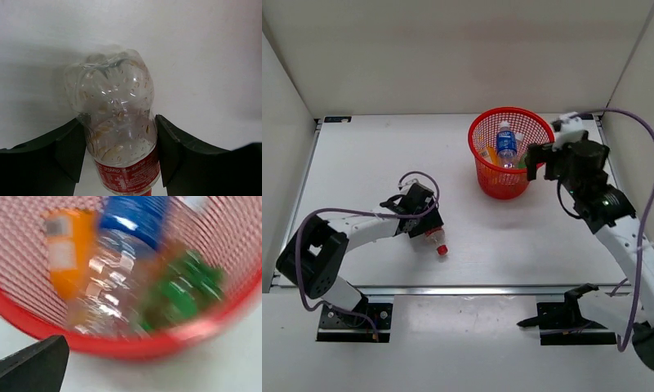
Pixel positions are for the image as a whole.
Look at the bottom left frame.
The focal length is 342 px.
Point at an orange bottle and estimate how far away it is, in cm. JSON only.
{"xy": [68, 253], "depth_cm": 32.4}
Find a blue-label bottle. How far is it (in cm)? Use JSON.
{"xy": [135, 205], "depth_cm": 31.1}
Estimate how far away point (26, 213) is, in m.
0.326
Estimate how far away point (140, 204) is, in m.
0.313
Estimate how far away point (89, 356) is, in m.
0.439
